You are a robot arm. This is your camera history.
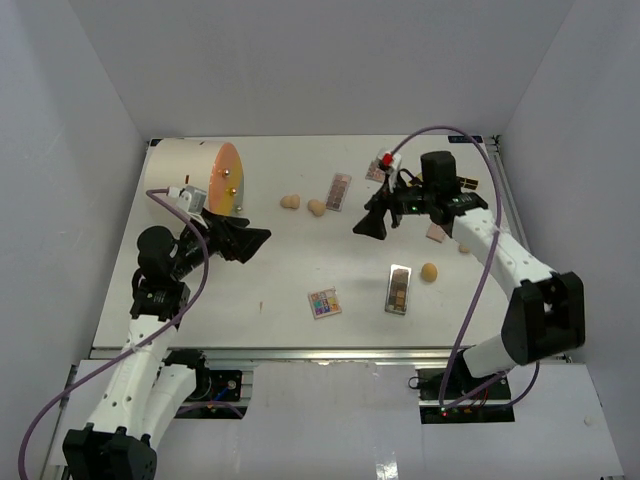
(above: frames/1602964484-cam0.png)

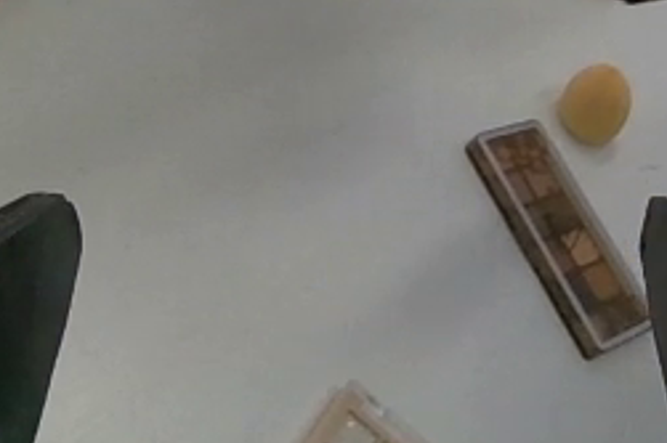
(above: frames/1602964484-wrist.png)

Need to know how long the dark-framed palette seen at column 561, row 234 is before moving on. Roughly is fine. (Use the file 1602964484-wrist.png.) 5 inches
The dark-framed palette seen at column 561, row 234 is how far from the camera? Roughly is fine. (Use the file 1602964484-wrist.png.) 22 inches
